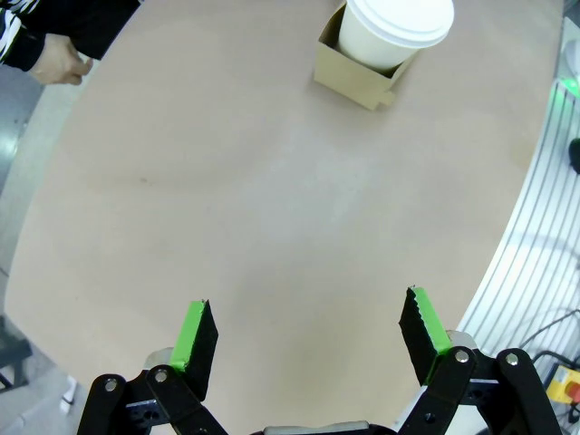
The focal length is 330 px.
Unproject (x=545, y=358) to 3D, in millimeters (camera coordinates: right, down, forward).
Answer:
(529, 282, 491)

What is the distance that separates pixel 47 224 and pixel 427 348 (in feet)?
1.607

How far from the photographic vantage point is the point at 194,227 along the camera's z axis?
1.237 feet

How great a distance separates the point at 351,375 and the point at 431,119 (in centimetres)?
33.2

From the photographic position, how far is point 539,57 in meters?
0.365

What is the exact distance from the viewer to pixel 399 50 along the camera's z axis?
0.757 ft

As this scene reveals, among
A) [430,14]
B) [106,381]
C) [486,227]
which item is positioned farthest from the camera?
[486,227]

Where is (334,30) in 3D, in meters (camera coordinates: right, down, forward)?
(0.047, -0.201, 0.302)

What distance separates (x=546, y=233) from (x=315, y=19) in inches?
22.18

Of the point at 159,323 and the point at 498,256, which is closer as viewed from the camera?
the point at 159,323

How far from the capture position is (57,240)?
1.259ft

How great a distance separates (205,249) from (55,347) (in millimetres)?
301

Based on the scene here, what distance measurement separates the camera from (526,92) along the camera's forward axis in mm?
366

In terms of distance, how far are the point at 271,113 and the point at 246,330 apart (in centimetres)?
25.9

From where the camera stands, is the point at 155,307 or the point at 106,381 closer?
the point at 106,381

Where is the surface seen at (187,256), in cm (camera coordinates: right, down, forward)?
(-12.2, 4.1, 37.7)

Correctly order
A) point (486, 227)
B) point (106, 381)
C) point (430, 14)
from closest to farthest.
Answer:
point (106, 381) < point (430, 14) < point (486, 227)

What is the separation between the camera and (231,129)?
37.7cm

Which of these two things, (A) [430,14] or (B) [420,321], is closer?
(B) [420,321]

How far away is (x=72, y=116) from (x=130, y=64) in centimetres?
11.3

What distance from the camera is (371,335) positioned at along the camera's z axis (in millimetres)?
370

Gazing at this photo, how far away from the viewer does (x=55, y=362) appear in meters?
0.384

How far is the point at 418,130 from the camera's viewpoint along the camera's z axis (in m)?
0.370
